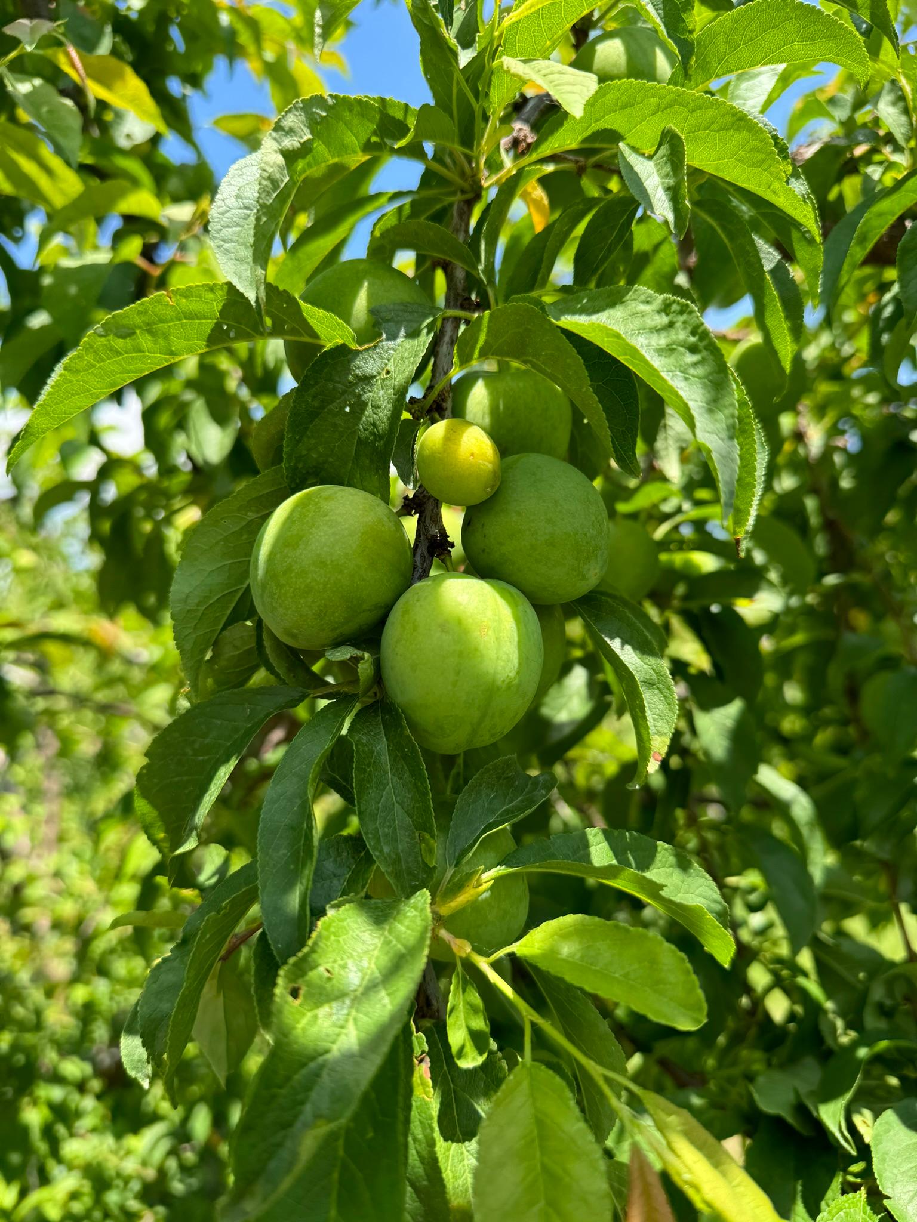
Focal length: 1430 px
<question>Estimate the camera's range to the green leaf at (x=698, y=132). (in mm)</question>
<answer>Approximately 321 mm</answer>
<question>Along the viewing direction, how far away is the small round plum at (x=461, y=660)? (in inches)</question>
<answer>Approximately 11.9 in</answer>
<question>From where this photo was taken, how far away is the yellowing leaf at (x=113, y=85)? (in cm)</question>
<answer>Approximately 53.1 cm</answer>
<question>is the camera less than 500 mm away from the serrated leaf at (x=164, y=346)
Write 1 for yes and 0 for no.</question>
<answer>1</answer>
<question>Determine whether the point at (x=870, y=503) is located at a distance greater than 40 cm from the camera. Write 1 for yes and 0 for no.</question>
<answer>1</answer>
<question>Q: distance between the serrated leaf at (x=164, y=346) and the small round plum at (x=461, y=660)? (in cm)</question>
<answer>Approximately 10.1 cm</answer>
